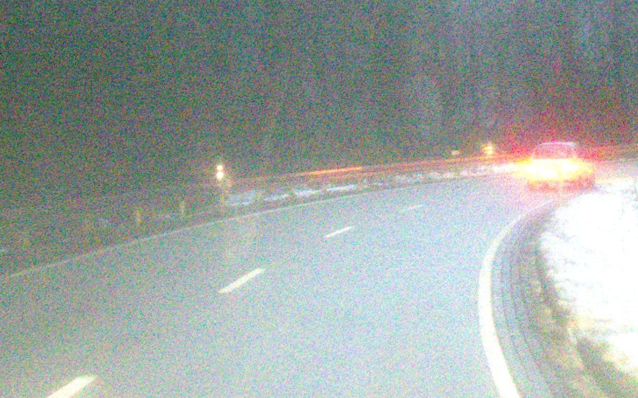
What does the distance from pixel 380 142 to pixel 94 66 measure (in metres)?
27.4

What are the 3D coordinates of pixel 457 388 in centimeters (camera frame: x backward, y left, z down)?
(-1353, -93, 127)

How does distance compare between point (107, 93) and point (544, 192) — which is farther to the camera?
point (544, 192)

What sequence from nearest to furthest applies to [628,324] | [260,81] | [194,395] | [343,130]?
[194,395], [628,324], [260,81], [343,130]

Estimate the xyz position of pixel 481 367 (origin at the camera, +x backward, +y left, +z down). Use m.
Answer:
(-14.85, -1.20, 1.24)

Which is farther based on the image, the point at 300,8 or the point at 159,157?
the point at 300,8

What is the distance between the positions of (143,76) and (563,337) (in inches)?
1358

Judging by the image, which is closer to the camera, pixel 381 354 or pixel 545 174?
pixel 381 354

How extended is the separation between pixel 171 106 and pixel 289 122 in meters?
13.9

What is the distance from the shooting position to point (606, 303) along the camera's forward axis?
1849 cm

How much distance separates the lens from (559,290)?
72.4ft

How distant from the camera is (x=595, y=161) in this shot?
59007mm

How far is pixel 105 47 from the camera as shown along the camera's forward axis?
50962 mm

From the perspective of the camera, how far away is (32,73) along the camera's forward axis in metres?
41.7

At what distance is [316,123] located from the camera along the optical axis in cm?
7132

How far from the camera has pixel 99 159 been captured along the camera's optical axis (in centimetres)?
4672

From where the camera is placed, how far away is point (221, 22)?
192 ft

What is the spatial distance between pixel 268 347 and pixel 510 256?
12399 mm

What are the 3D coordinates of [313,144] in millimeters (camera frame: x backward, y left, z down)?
(-64251, 192, -1732)

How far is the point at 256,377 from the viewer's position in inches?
570

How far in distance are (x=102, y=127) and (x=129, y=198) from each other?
415 cm

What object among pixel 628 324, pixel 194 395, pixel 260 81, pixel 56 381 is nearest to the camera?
pixel 194 395

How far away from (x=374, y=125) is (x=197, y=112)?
63.1 feet
